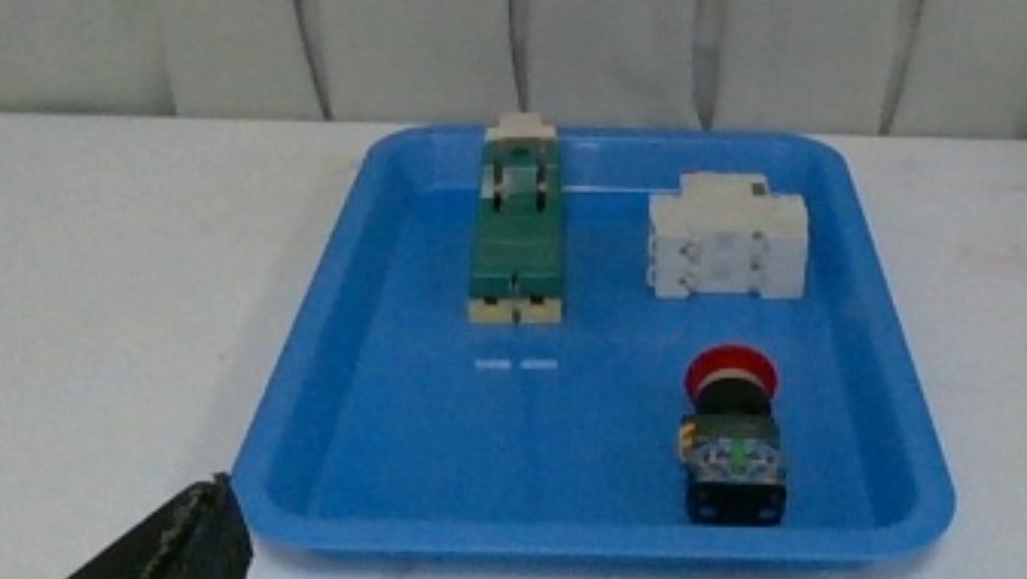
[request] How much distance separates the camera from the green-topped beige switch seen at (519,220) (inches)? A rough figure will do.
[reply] about 24in
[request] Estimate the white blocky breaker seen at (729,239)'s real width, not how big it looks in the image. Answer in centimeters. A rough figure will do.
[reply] about 8cm
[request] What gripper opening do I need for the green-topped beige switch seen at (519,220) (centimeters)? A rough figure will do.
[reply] about 4cm
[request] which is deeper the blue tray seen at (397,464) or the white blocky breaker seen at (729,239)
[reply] the white blocky breaker
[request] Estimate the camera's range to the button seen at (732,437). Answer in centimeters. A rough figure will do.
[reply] about 46cm
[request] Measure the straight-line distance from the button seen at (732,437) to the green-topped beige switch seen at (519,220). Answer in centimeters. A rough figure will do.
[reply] about 18cm
